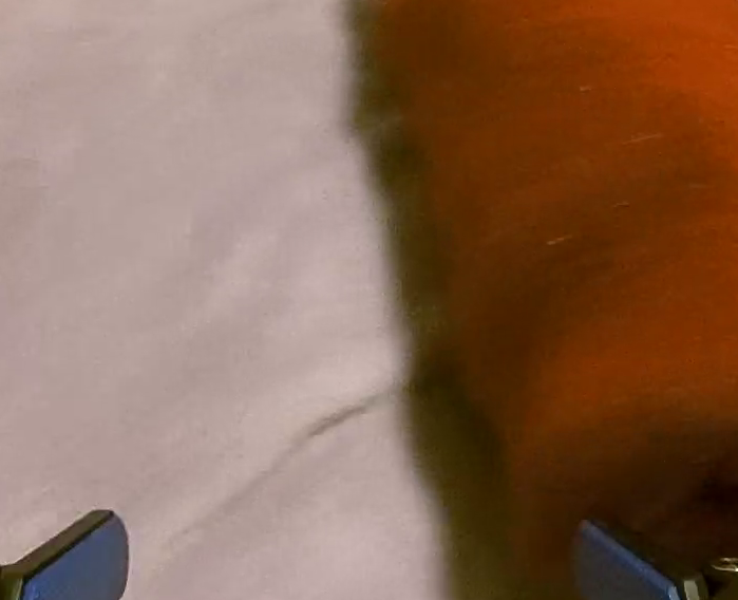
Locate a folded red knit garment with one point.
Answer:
(641, 183)

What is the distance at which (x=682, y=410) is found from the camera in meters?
0.138

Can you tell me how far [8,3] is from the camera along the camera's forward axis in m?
0.290

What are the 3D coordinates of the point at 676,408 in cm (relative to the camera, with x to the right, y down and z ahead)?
(5.7, 2.0, 13.9)

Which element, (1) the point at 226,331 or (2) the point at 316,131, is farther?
(2) the point at 316,131

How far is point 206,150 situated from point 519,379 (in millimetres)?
145

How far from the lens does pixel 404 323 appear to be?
237 mm

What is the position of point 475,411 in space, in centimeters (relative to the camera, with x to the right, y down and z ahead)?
(3.0, 3.1, 22.3)

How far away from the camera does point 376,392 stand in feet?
0.714

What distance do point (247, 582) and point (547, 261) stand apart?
9.9cm

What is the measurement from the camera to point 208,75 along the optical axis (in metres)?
0.292

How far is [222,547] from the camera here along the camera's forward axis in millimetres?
176

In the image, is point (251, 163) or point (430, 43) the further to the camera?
point (251, 163)

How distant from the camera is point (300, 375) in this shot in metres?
0.215

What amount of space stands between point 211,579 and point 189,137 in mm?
156

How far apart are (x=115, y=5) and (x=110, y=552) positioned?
0.254m

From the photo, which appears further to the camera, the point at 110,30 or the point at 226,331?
the point at 110,30

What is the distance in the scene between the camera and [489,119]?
20.1cm
